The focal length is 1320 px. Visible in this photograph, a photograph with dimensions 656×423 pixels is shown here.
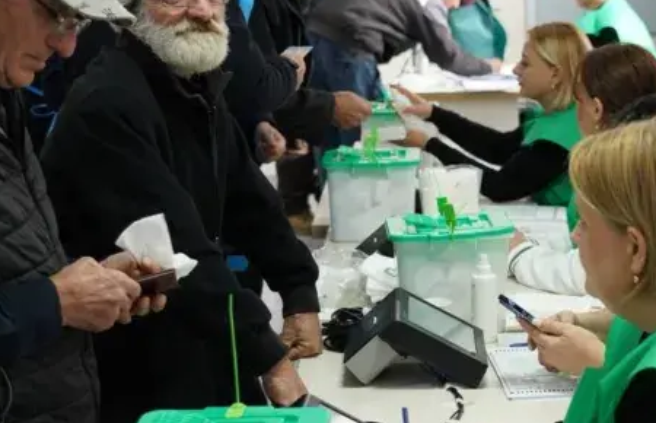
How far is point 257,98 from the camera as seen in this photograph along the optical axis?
328cm

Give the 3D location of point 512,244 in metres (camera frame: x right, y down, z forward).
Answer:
(0.45, 0.08, 3.22)

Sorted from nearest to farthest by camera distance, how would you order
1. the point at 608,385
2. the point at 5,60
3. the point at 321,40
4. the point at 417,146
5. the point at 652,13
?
the point at 608,385
the point at 5,60
the point at 417,146
the point at 321,40
the point at 652,13

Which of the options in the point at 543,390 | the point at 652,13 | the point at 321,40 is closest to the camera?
the point at 543,390

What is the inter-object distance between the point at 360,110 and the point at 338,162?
2.14 feet

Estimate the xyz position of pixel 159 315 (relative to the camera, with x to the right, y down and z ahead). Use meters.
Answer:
(-0.28, 0.17, 2.19)

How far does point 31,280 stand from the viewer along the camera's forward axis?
1703 mm

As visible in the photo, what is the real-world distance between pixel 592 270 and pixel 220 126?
41.4 inches

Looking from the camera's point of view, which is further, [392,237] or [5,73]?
[392,237]

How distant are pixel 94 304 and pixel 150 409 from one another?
526mm

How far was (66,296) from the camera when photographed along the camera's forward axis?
1698 millimetres

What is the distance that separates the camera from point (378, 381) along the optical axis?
94.2 inches

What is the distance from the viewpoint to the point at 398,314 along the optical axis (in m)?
2.31

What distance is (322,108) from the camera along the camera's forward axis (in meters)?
4.14

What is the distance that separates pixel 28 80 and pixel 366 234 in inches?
75.4

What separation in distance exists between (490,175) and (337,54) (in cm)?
131

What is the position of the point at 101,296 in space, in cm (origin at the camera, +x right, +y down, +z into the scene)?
(-29, 11, 172)

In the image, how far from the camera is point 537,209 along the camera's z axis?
3.86 metres

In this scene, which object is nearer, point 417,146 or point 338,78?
point 417,146

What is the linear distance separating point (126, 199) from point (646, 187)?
3.19 feet

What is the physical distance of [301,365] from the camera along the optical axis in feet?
8.25

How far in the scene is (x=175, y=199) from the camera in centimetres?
213
